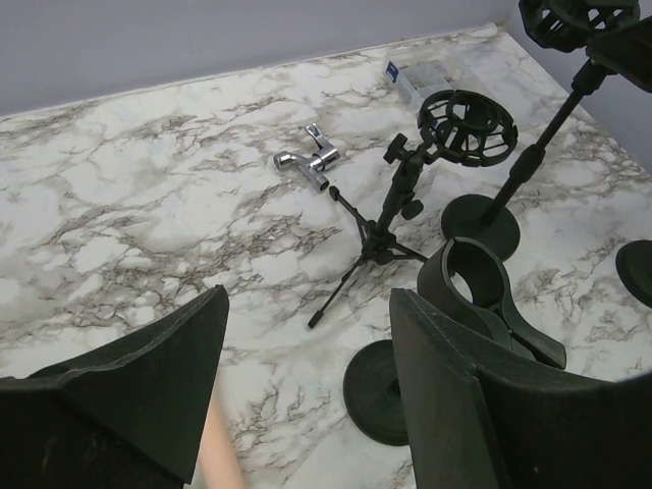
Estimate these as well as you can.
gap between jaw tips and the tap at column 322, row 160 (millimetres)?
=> 429 mm
